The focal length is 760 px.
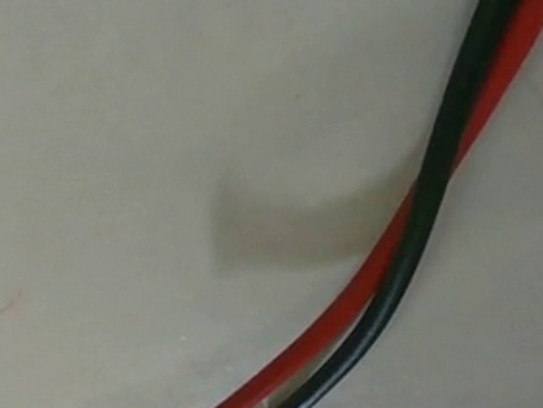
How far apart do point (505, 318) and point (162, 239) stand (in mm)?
45

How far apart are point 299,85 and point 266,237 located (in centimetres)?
2.2

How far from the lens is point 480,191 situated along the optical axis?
0.089 metres

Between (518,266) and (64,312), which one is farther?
(64,312)

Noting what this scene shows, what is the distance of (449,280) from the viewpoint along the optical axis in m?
0.097

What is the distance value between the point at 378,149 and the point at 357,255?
0.016 m

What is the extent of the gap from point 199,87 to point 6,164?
0.102 ft

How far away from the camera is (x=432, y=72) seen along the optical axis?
83 mm

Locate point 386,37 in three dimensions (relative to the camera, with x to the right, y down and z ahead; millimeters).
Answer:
(12, -17, 81)

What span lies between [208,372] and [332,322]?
24 millimetres

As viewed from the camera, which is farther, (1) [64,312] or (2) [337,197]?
(1) [64,312]

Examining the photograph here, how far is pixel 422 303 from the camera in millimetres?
100

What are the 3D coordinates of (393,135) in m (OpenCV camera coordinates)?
(0.013, -0.008, 0.087)

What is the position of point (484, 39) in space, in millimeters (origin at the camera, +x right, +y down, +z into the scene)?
(21, -16, 78)

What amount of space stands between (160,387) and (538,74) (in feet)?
0.239

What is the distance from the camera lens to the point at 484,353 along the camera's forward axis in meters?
0.103

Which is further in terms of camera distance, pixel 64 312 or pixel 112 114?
pixel 64 312

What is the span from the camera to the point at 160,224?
0.332 ft

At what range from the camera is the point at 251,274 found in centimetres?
10.3

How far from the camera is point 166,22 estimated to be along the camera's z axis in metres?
0.085

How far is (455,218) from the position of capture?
9.2 cm
